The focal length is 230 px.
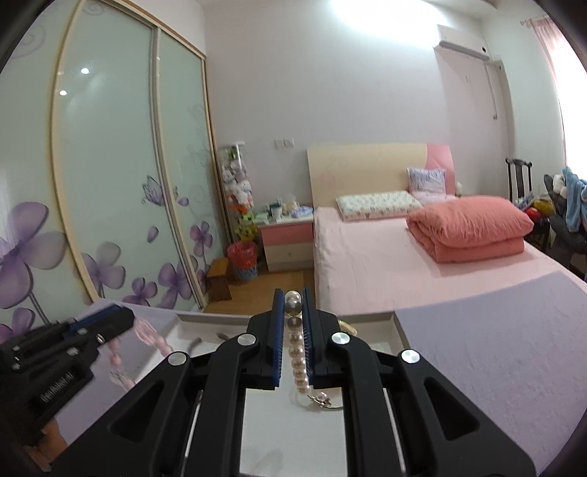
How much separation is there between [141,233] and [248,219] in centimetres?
106.2

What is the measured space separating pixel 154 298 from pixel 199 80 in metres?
1.953

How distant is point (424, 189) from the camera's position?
1.767m

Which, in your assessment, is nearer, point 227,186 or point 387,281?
point 387,281

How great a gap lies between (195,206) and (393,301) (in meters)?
1.526

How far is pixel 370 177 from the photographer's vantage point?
192.6 centimetres

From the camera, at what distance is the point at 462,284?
755mm

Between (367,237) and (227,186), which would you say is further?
(227,186)

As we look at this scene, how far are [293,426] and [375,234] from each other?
1329 mm

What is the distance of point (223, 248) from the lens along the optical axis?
212.9 centimetres

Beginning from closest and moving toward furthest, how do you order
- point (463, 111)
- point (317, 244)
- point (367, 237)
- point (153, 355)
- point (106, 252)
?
1. point (153, 355)
2. point (106, 252)
3. point (367, 237)
4. point (317, 244)
5. point (463, 111)

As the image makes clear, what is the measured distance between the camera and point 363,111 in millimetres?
1794

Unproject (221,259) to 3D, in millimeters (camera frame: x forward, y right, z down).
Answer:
(1869, -608, 177)

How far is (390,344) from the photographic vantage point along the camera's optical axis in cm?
24.1

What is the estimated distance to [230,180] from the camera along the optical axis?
191.7 centimetres

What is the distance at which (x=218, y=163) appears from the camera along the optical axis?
200.1cm

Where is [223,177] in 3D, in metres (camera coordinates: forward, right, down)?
(1.913, -0.616, -0.549)
